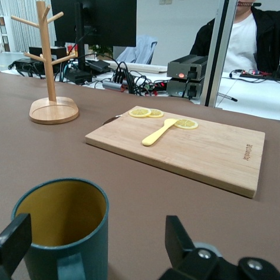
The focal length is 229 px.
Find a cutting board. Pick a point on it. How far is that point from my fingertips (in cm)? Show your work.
Where the fingertips would meet: pixel (98, 227), depth ≈ 16.4 cm
Cutting board: pixel (217, 151), depth ≈ 43.6 cm
Ahead = object depth − fingertip depth = 43.6 − 16.4 = 27.2 cm
Right of the fingertips ≈ 21.1 cm
Down from the fingertips ≈ -4.2 cm
Total distance = √(ahead² + right² + down²) = √(27.2² + 21.1² + (-4.2)²) = 34.7 cm
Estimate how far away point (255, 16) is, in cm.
136.2
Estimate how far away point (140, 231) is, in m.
0.289
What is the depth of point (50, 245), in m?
0.254
